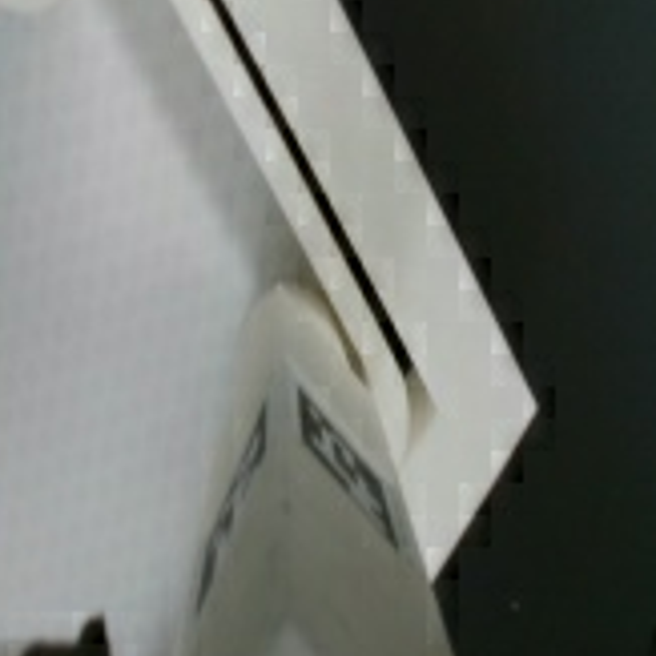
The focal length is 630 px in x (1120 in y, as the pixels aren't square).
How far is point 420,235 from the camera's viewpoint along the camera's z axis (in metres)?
0.17

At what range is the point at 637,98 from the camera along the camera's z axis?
19.7 cm

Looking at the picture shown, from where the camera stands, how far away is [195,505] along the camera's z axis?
0.20 meters

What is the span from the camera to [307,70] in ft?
0.53

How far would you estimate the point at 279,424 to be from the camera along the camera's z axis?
0.341 ft

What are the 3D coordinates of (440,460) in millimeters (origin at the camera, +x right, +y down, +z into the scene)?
(31, 21, 174)

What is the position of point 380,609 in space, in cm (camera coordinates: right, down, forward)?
(0.7, 2.1, 8.2)

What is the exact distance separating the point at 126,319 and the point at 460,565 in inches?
4.51

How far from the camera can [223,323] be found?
0.627 ft

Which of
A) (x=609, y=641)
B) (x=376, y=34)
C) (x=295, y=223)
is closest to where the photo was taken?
(x=295, y=223)

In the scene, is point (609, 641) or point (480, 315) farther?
point (609, 641)

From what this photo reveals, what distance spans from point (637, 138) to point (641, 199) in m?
0.01

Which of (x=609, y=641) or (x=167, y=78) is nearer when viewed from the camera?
(x=167, y=78)

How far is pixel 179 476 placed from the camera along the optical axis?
195mm

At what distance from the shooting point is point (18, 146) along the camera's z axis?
18.0 centimetres

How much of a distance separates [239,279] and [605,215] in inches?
4.54

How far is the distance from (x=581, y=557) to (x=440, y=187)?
8.7 centimetres

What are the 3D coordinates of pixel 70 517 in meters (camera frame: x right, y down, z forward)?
(-0.078, 0.032, 0.193)

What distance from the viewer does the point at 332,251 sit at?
0.17m

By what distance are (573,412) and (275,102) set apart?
0.372ft

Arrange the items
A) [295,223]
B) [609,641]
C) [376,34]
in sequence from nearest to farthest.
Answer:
1. [295,223]
2. [376,34]
3. [609,641]

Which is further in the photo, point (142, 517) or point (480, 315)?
point (142, 517)

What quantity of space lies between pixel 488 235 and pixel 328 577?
135 millimetres
